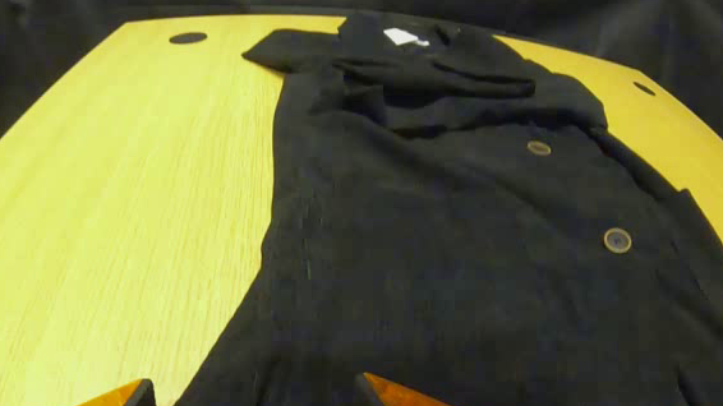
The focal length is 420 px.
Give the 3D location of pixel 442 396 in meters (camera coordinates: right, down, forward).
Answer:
(0.040, 0.091, 0.153)

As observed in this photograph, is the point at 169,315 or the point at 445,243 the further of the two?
the point at 445,243

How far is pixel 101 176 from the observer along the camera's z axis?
0.24 meters

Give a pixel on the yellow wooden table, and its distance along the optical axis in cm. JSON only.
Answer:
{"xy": [73, 234], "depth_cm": 19.3}

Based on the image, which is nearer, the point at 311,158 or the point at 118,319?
the point at 118,319

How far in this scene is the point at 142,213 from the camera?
216 millimetres

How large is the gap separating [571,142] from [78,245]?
1.298 ft

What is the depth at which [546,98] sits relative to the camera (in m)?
0.36

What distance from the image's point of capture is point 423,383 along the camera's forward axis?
157 millimetres

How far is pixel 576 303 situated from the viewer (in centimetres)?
20.0

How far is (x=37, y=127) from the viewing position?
0.28 meters

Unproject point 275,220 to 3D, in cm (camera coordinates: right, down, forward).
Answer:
(-4.8, 1.1, 22.3)

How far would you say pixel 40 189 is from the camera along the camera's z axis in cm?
21.6

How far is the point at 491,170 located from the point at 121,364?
26.1 centimetres

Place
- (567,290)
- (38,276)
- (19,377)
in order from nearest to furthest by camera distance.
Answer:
1. (19,377)
2. (38,276)
3. (567,290)

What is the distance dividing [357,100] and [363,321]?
0.651 ft

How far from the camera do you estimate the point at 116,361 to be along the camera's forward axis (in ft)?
0.47

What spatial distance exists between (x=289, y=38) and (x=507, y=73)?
0.830 feet

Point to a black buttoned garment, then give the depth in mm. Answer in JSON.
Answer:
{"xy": [456, 259], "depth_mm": 213}
